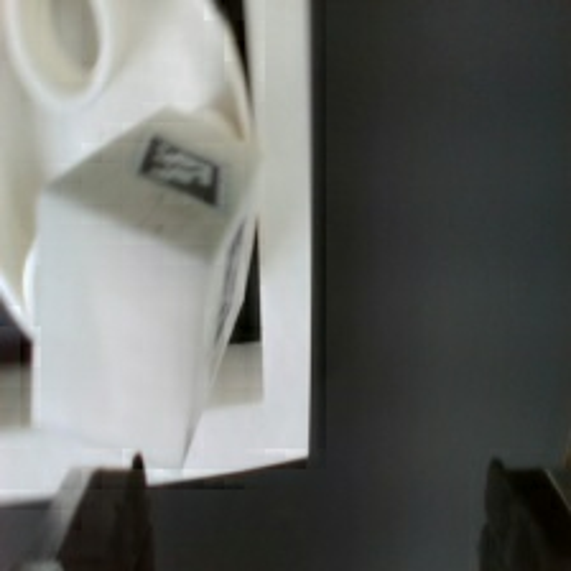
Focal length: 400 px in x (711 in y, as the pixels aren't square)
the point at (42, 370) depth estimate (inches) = 3.6
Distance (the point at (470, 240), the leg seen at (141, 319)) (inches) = 6.5
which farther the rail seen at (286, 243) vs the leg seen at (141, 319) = rail
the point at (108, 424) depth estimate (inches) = 3.8
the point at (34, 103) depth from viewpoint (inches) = 6.0
